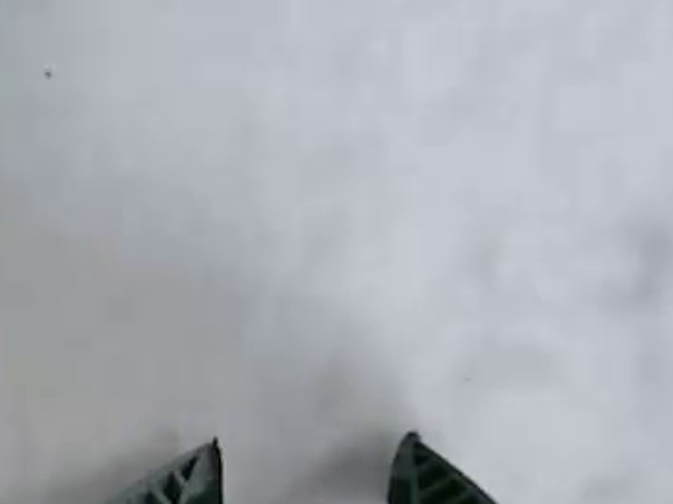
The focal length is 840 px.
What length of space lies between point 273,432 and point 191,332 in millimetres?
20

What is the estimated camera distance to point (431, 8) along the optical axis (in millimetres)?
130

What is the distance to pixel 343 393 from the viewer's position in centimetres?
12.8

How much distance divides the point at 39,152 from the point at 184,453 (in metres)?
0.05

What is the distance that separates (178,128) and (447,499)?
0.07 m

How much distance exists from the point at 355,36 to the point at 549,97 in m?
0.03

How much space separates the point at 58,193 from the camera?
129mm

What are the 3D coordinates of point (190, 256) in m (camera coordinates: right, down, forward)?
(-0.023, 0.001, 0.128)

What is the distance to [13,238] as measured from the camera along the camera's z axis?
0.422 feet

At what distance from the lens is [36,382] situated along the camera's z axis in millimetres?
127

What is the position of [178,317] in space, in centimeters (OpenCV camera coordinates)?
(-2.4, 1.0, 12.8)

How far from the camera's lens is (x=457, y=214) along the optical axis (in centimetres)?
12.9

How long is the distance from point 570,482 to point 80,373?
7.7 centimetres

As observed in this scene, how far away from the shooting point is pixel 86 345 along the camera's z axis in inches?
5.03

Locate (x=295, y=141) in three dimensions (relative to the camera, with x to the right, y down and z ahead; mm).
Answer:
(-6, -17, 129)

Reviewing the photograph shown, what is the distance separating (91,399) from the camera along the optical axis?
127mm

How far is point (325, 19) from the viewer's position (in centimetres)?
13.0

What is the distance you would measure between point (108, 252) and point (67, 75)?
1.11 inches
